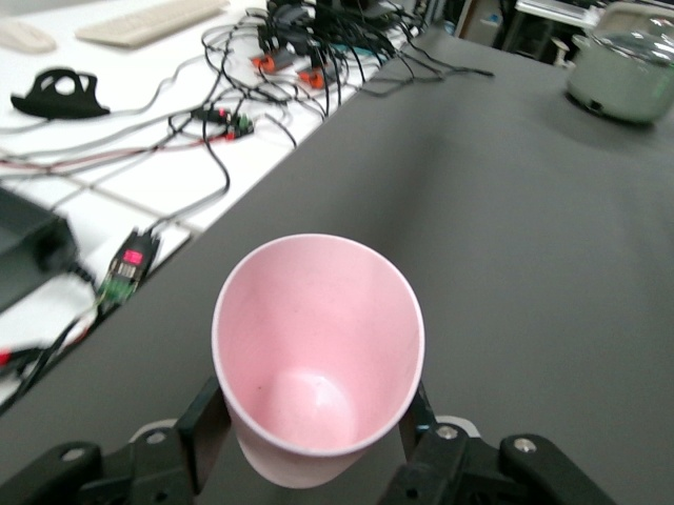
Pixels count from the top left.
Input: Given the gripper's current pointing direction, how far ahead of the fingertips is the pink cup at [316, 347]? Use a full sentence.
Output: The forward offset of the pink cup at [316, 347] from the gripper's fingertips along the tool axis is 0.8 in.
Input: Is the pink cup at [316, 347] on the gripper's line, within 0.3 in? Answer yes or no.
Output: No.
